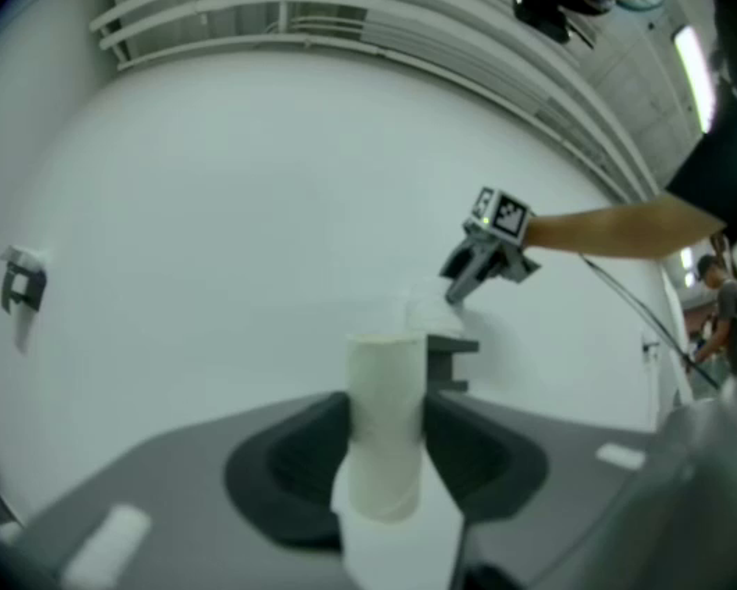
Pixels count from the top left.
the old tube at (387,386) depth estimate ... 8.6 cm
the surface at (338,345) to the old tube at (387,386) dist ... 29.5 cm
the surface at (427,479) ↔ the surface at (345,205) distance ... 60.3 cm
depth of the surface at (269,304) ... 36.5 cm
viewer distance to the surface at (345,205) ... 45.5 cm
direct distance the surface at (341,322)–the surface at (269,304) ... 13.6 cm
